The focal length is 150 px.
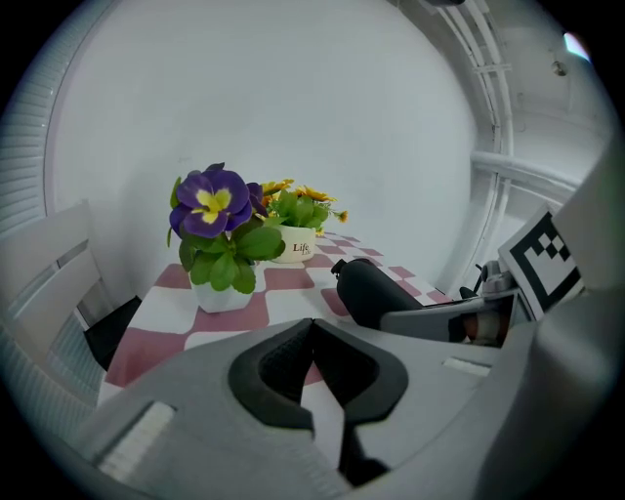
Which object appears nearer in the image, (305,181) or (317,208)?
(317,208)

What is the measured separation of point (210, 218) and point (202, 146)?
1.642 feet

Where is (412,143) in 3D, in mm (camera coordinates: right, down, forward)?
(606, -648, 680)

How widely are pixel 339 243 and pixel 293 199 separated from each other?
0.296m

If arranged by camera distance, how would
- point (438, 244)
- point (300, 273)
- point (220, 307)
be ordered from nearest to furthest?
1. point (220, 307)
2. point (300, 273)
3. point (438, 244)

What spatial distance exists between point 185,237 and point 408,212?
1138 millimetres

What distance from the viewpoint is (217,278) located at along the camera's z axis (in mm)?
91

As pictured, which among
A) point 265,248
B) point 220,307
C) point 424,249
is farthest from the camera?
point 424,249

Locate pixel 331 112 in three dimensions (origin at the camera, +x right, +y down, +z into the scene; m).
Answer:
(0.076, -0.551, 0.465)

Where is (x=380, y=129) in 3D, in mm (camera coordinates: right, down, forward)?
(333, -593, 571)

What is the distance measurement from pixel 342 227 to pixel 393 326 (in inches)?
24.50

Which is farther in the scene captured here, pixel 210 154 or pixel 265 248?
pixel 210 154

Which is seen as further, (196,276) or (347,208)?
(347,208)

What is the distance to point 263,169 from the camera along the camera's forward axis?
47.2cm

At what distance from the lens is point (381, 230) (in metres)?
0.851

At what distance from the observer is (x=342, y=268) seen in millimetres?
186

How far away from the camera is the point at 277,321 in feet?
0.540

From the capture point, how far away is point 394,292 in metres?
0.147

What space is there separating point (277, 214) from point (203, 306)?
8.33 inches

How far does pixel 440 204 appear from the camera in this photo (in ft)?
3.546

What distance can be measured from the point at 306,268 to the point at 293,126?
50.9 cm

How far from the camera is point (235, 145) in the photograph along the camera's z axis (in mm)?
402

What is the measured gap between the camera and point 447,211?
1198 mm
